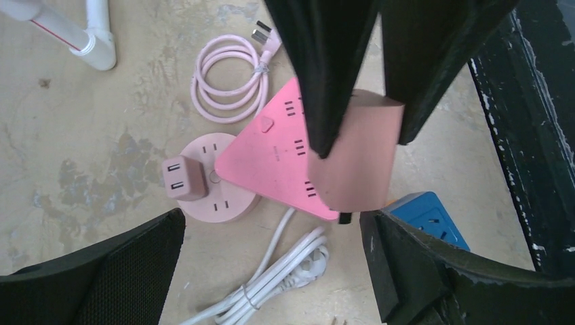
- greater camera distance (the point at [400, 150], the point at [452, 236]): point at [400, 150]
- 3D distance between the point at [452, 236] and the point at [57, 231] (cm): 43.8
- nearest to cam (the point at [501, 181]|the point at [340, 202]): point at [340, 202]
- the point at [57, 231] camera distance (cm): 35.7
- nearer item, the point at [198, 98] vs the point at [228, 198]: point at [228, 198]
